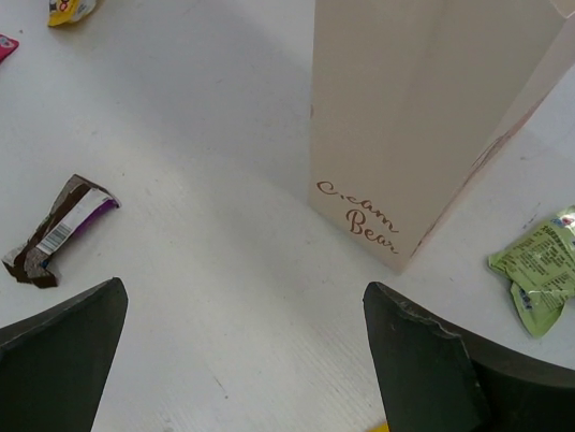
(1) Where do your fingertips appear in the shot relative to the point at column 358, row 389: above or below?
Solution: Above.
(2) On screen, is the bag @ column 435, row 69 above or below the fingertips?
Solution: Above.
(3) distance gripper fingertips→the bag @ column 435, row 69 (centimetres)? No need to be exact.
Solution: Around 14cm.
